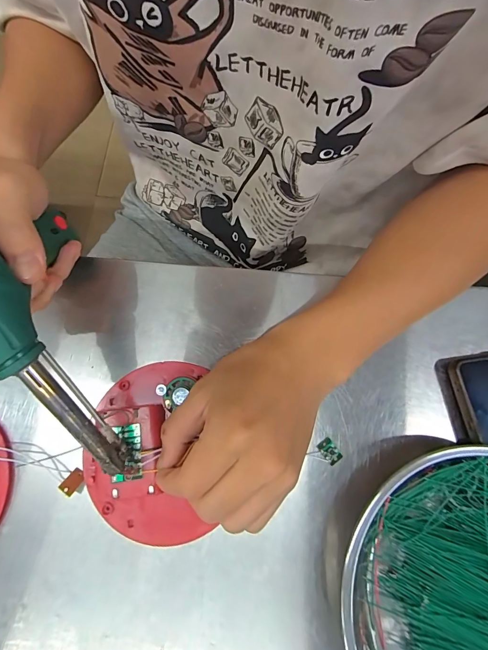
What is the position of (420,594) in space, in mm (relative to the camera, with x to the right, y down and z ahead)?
(112, 172, 238)

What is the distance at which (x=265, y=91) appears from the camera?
0.214 metres

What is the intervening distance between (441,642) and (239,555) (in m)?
0.133

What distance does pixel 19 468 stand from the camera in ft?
0.810

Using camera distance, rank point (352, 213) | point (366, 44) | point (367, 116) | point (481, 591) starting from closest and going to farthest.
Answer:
point (366, 44)
point (367, 116)
point (481, 591)
point (352, 213)

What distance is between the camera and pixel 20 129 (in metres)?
0.228

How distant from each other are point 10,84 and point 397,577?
46.6cm

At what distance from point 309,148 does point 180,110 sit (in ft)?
0.393

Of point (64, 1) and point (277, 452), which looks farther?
point (64, 1)

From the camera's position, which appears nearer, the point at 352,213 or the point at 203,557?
the point at 203,557

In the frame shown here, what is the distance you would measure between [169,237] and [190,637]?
390 millimetres

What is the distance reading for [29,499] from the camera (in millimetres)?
244

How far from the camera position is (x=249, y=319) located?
1.941ft

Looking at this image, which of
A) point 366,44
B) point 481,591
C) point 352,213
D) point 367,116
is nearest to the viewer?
point 366,44

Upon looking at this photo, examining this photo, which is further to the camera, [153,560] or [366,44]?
[153,560]

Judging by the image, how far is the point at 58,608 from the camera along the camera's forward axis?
9.11 inches

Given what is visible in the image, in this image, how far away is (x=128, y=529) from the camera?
0.239m

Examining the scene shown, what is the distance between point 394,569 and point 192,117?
365mm

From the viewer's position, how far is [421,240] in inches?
10.05

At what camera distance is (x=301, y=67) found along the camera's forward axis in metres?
0.186

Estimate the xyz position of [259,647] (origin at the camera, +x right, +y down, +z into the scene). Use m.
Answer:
(0.008, 0.203, 0.228)

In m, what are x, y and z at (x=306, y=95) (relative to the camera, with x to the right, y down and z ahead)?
(0.037, -0.138, 0.193)

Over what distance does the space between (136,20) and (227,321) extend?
44.1 cm
